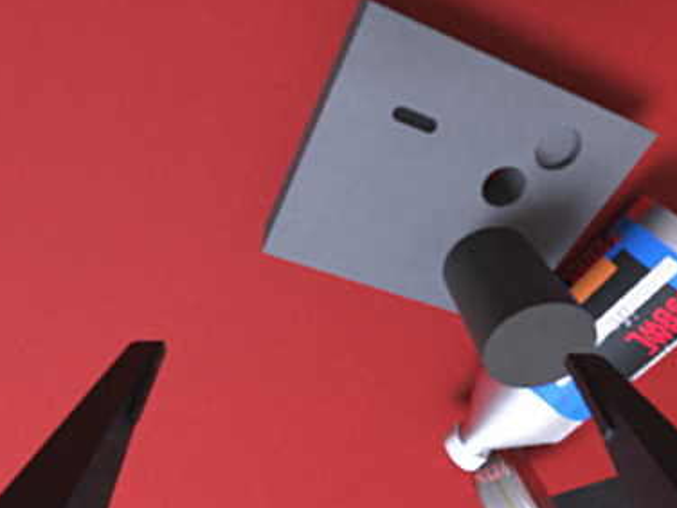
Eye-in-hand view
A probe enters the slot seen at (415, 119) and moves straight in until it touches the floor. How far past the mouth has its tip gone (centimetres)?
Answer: 1.1
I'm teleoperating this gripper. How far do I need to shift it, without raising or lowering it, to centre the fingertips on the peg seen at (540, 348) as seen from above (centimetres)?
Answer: 12.5
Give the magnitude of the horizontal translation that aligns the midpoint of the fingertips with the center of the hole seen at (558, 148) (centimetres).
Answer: 12.5
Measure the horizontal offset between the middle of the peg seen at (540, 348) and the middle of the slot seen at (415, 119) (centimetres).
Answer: 10.6
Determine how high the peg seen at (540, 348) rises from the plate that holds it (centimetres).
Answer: 6.9
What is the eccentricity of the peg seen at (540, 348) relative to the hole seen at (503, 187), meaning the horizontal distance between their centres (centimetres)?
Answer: 5.3
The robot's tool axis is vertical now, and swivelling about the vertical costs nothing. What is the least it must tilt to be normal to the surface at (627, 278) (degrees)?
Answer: 63
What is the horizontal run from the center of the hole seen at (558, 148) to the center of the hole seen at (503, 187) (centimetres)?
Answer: 3.4
